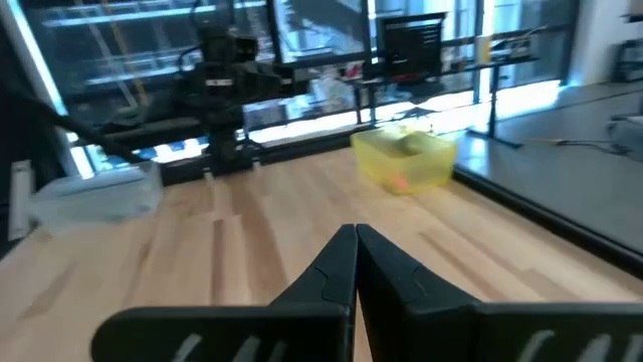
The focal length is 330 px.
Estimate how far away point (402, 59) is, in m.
2.395
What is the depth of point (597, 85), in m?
4.296
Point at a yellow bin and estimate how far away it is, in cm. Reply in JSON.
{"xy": [414, 174], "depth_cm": 52.9}
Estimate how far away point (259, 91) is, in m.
0.559
